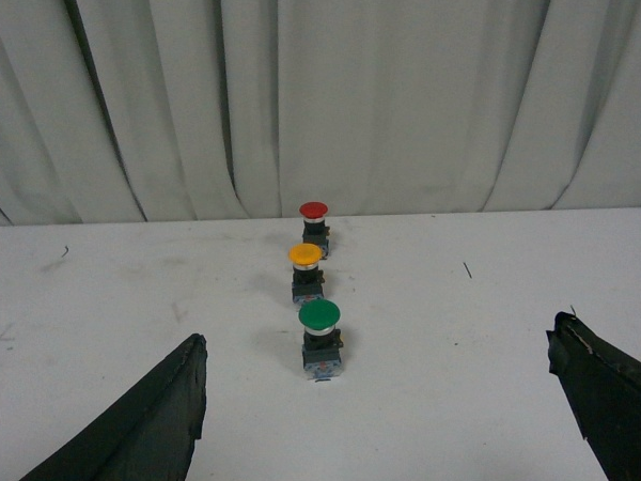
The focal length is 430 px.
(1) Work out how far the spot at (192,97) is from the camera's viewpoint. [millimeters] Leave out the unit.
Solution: 577
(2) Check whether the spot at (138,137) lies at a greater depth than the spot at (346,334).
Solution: Yes.
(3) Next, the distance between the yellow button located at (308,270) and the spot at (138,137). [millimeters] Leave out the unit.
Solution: 341
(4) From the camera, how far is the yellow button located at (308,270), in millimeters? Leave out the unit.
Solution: 486
